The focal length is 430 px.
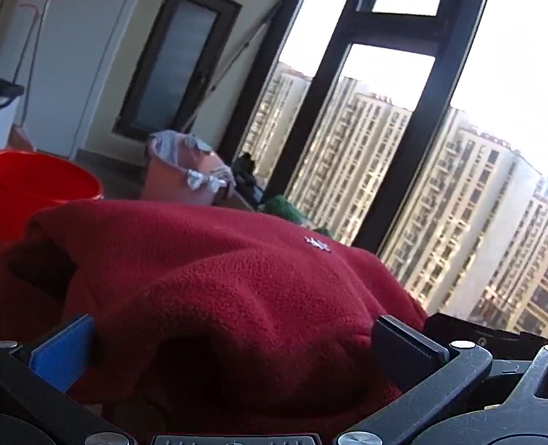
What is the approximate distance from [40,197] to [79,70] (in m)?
1.404

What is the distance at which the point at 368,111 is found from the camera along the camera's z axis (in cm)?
167.7

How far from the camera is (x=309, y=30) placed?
2.179 meters

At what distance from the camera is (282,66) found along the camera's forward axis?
231.6cm

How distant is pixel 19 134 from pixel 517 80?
2.042 m

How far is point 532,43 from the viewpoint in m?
1.089

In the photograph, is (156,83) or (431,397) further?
(156,83)

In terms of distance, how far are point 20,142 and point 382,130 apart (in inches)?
62.88

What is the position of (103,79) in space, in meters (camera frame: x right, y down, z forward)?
(-0.891, -0.762, 2.062)

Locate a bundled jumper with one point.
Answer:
(231, 290)

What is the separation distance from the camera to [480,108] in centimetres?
124.1

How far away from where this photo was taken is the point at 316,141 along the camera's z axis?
6.305ft

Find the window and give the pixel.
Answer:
(461, 123)

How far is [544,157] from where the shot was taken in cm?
104.0

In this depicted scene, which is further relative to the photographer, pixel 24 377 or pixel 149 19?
pixel 149 19

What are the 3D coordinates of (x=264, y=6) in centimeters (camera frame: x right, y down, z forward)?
(-3.2, -125.4, 227.6)

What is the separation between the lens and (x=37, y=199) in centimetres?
87.4

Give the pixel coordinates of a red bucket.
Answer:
(34, 195)

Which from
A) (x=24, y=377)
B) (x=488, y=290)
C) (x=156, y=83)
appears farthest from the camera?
(x=156, y=83)

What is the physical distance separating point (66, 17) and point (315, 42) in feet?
4.247
